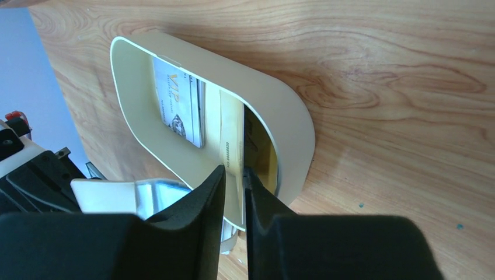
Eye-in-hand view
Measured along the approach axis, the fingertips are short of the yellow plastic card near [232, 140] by 3.8 cm.
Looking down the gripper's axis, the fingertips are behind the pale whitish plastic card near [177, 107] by 8.9 cm.
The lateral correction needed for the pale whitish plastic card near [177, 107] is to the left.
